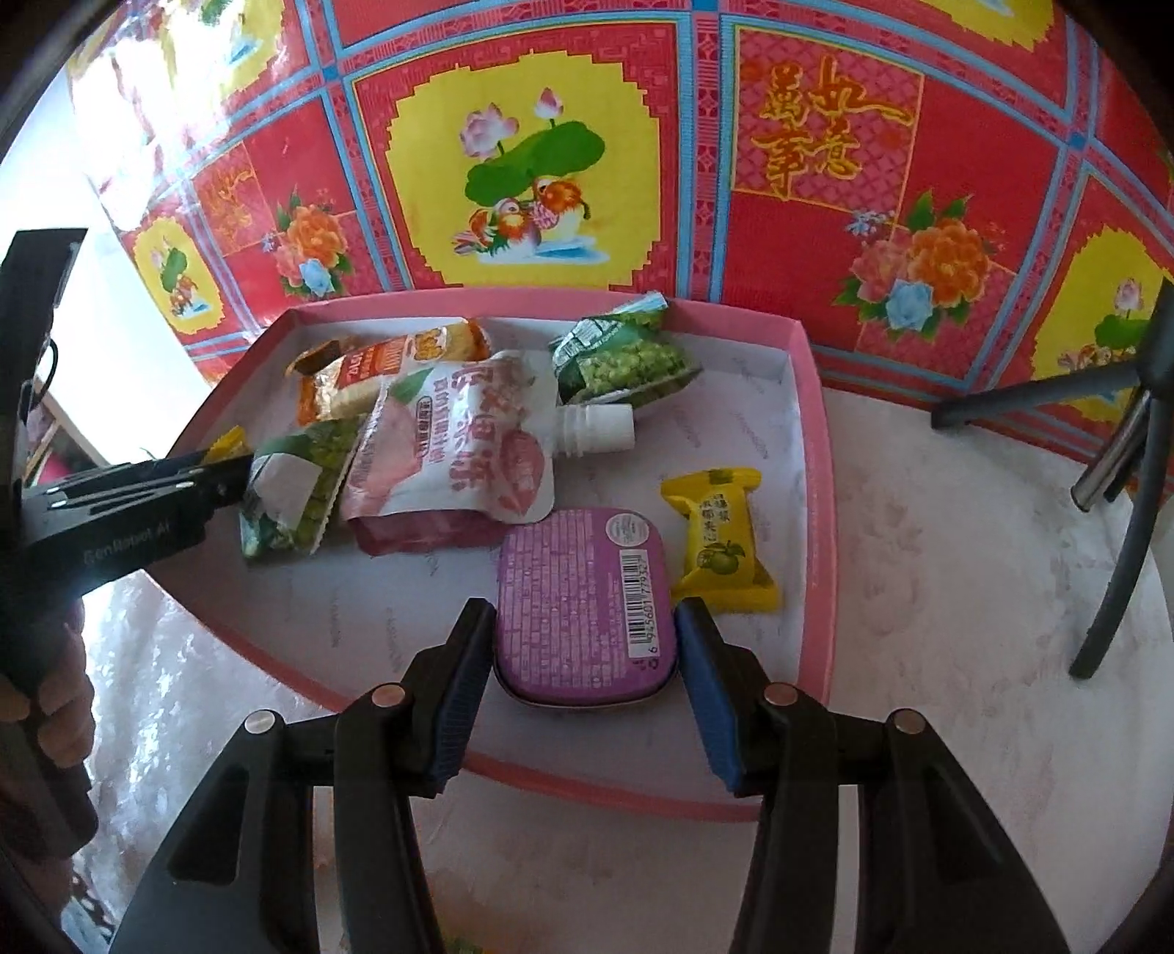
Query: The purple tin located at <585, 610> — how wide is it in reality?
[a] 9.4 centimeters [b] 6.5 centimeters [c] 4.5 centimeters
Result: c
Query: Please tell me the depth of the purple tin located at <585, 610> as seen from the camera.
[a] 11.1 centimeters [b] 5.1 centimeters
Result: a
